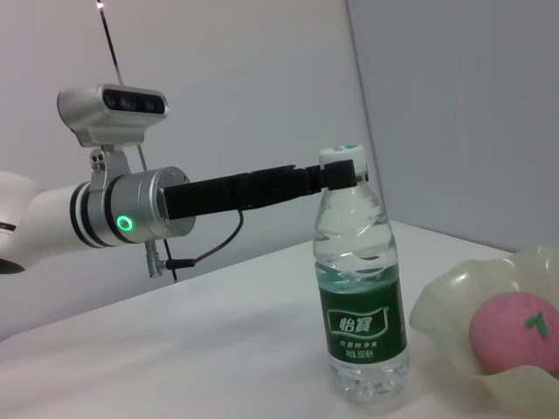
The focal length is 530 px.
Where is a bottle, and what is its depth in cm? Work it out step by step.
Pixel: (354, 243)
Opposite edges: (317, 279), (397, 270)
Span in pixels = √((397 - 317)² + (279 - 270)²) = 81 px
Actual span ≈ 5.7 cm
Distance = focal length · actual span / span in pixels = 530 · 5.7 / 81 = 37.3 cm
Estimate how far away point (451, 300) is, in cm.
44.6
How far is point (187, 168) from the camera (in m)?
0.80
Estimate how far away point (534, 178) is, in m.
0.57
